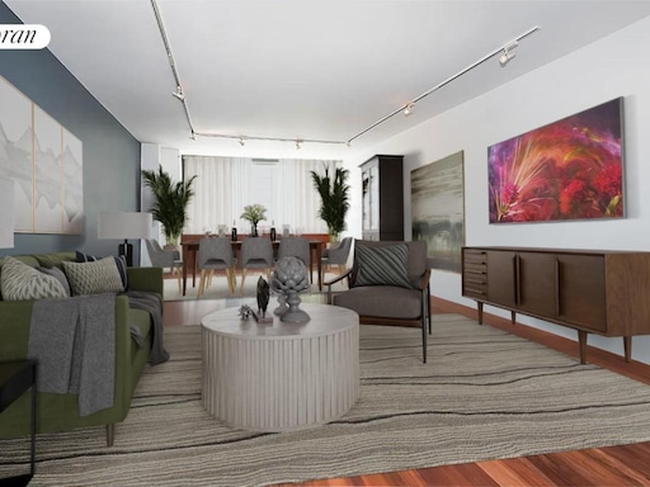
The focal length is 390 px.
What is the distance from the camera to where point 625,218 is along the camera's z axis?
3168 mm

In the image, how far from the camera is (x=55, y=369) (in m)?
1.63

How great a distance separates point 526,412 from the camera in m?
2.10

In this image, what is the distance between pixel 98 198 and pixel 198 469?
184 inches

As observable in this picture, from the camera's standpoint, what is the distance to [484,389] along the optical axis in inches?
95.2

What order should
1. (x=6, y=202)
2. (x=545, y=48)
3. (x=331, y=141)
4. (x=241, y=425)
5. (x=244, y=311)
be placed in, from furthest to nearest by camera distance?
(x=331, y=141)
(x=545, y=48)
(x=244, y=311)
(x=241, y=425)
(x=6, y=202)

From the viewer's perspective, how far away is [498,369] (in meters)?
2.77

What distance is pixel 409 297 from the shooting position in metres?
2.98

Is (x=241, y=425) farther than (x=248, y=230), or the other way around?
(x=248, y=230)

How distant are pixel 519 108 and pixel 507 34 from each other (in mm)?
1032

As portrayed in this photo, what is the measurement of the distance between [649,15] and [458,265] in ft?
10.3

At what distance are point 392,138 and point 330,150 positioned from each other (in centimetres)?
162

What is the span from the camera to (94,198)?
5.05 m

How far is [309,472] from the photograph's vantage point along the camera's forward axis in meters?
1.58

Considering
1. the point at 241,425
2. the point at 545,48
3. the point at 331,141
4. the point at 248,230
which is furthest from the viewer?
the point at 248,230

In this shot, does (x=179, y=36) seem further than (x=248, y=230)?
No

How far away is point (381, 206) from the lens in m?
6.74

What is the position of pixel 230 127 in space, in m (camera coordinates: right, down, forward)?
(-1.55, -1.90, 6.37)

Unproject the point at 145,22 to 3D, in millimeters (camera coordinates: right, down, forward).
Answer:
(-1468, -1808, 3167)

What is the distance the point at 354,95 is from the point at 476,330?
3.14m

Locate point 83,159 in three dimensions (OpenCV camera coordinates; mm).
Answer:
(-2855, -997, 4566)

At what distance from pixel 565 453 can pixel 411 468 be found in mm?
705

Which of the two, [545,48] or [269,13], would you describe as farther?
[545,48]
